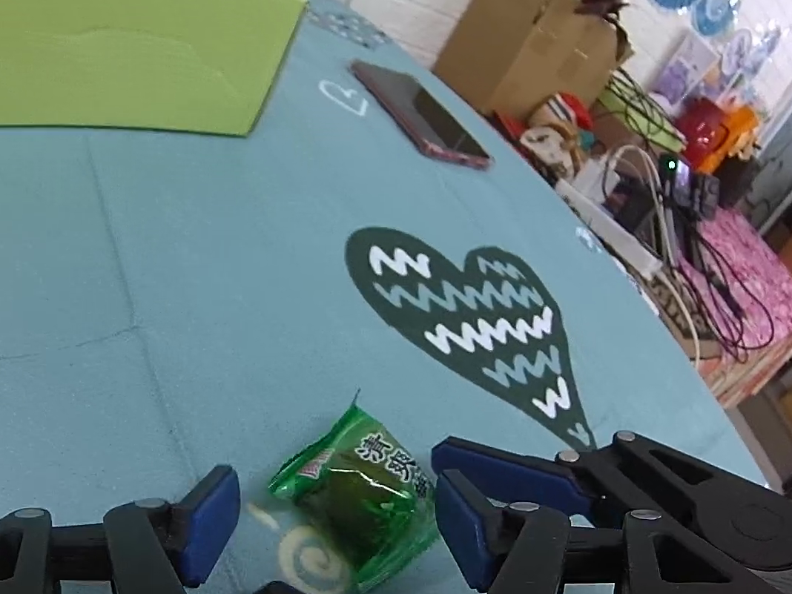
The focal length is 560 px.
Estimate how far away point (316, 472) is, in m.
0.154
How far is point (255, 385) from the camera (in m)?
0.197
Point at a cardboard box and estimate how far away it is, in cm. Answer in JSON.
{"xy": [517, 47], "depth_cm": 73.2}
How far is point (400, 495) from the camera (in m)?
0.150
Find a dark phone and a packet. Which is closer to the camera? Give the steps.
Dark phone: pixel (423, 118), depth ≈ 43.1 cm
Packet: pixel (365, 493), depth ≈ 14.9 cm
Depths: 14.9 < 43.1
Closer to the camera: packet
